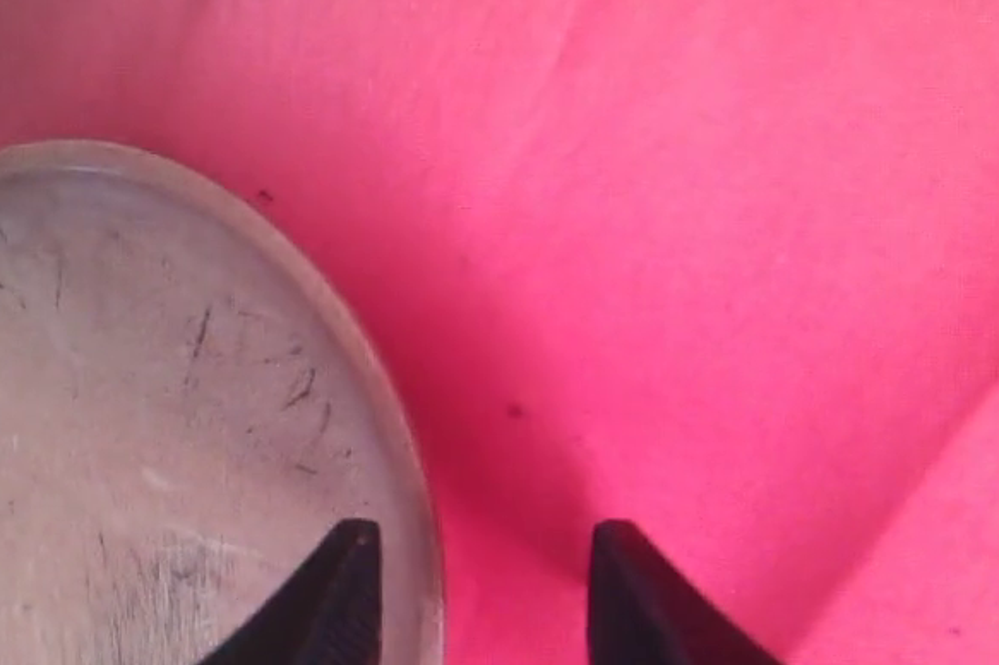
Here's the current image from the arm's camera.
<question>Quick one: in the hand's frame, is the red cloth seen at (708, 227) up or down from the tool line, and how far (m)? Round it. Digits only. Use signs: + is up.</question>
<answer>0.05</answer>
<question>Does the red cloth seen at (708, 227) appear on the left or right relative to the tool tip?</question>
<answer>right</answer>
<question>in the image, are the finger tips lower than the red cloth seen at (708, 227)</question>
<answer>yes</answer>
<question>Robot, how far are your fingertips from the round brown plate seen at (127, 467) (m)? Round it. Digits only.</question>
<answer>0.08</answer>
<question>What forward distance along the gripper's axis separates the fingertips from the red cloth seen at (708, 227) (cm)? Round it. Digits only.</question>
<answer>2</answer>
